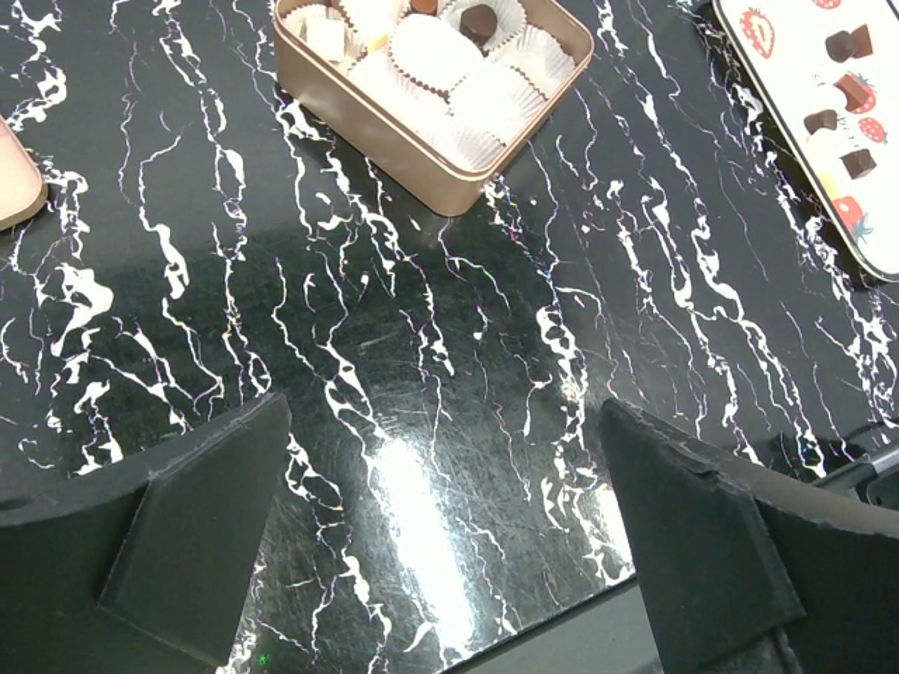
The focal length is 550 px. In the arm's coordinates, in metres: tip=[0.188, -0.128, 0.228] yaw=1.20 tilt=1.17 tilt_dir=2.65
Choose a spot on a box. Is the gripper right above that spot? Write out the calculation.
Box: pixel (447, 188)
Going straight down, the gripper lands at: (357, 466)
Offset right in the image ≈ 0.048 m
Offset up in the image ≈ 0.188 m
Image right, in the arm's axes = (cos(yaw), sin(yaw)) = (cos(1.20), sin(1.20)) = (0.362, 0.932)
Image up, in the arm's axes = (-sin(yaw), cos(yaw)) = (-0.932, 0.362)
Move = offset right * image right + offset up * image up = 0.048 * (0.362, 0.932) + 0.188 * (-0.932, 0.362) = (-0.158, 0.113) m
New position = tip + move = (0.188, -0.128) + (-0.158, 0.113) = (0.030, -0.015) m
Distance to move = sqrt((-0.158)^2 + 0.113^2) = 0.194 m
Lined up (within 0.02 m)? 0.194 >= 0.02, so no
